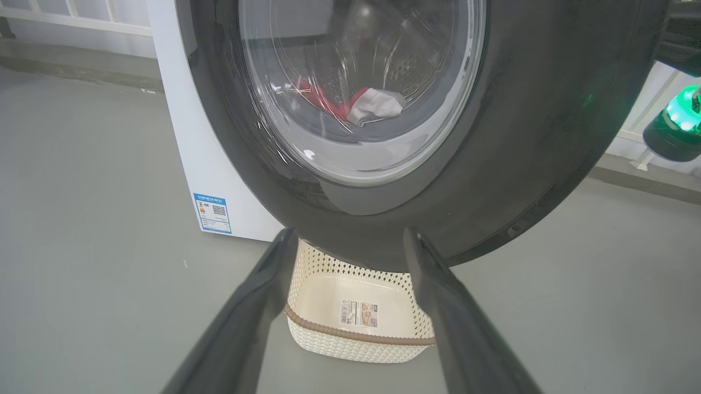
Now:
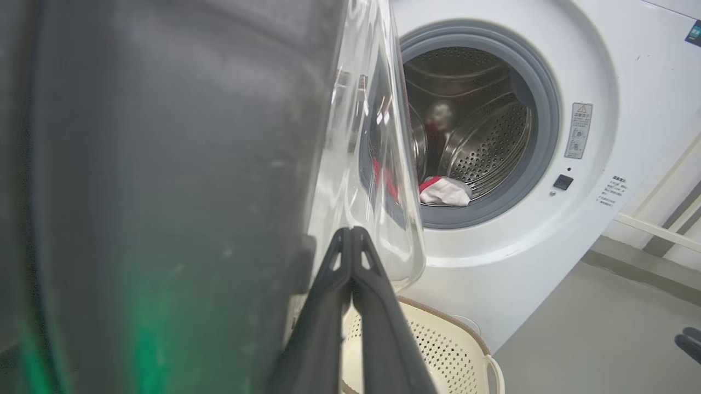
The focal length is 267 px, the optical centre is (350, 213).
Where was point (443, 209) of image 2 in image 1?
[378, 123]
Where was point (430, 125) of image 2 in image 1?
[354, 34]
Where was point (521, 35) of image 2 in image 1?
out of view
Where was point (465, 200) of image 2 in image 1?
[398, 109]
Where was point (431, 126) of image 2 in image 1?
[355, 34]
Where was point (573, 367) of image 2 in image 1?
[516, 257]
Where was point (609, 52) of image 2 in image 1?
out of view
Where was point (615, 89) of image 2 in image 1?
out of view
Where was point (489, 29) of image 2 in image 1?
out of view
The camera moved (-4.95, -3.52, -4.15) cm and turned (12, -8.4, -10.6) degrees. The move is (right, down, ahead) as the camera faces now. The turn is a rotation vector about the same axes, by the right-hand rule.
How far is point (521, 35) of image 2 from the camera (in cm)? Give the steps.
In image 1: out of view, so can't triangulate
Depth by eye: about 36.8 cm
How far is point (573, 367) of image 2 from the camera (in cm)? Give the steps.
In image 1: (516, 257)
Lens distortion: too large to triangulate
Depth by eye: about 72.2 cm
